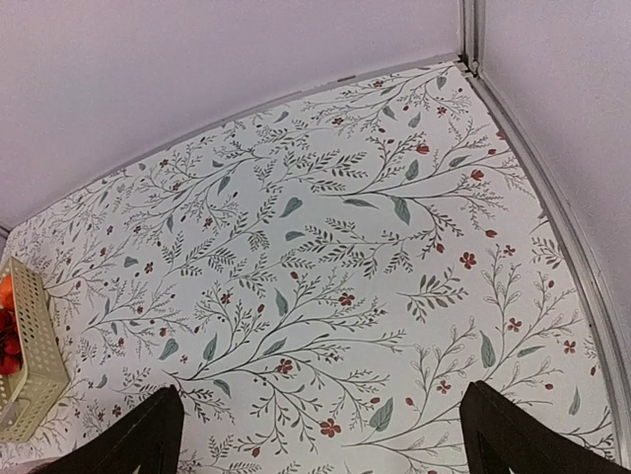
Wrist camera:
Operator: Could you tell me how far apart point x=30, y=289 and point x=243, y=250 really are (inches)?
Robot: Straight line: 17 in.
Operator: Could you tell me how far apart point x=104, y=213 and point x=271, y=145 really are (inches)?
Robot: Straight line: 13 in.
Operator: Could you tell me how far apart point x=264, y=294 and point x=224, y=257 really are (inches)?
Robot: Straight line: 3 in.
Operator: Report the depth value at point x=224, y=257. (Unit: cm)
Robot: 39 cm or so.
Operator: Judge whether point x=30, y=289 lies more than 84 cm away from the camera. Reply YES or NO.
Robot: NO
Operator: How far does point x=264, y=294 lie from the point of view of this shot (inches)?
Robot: The depth is 14 in.
